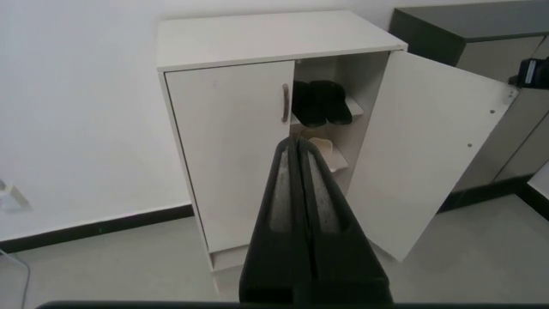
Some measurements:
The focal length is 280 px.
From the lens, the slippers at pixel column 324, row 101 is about 0.74 metres away.
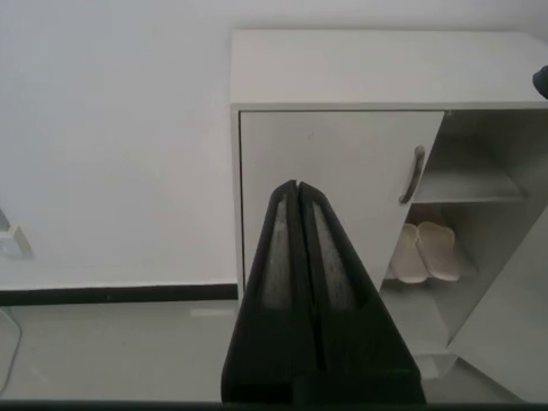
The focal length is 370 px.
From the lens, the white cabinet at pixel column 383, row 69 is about 0.48 metres away.
